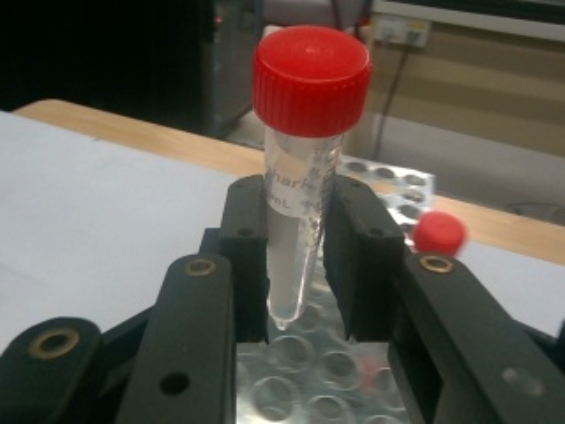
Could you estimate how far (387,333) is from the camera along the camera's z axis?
8.2cm

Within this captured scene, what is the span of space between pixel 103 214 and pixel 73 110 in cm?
30.6

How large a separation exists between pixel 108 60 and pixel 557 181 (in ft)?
6.670

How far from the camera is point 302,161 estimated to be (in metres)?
0.068

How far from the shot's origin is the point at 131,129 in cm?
54.0

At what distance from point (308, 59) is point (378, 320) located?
54 millimetres

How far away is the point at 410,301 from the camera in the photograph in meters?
0.069

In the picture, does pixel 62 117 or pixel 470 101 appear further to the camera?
pixel 470 101

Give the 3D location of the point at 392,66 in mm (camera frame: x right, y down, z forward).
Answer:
(391, -518, 1375)

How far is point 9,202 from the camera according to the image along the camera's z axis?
362 mm

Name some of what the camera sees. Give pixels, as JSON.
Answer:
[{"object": "clear red-capped tube", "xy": [304, 159]}]

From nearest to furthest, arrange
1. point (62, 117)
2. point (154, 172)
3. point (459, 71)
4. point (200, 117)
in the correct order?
point (154, 172), point (62, 117), point (459, 71), point (200, 117)

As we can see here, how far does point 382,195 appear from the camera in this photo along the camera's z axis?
291 mm

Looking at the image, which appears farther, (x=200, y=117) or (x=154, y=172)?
(x=200, y=117)

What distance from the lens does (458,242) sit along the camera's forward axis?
0.158m

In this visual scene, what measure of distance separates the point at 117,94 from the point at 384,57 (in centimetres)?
95.2

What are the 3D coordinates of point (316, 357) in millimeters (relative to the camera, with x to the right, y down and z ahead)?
(16, 68, 179)

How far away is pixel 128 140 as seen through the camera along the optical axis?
513mm
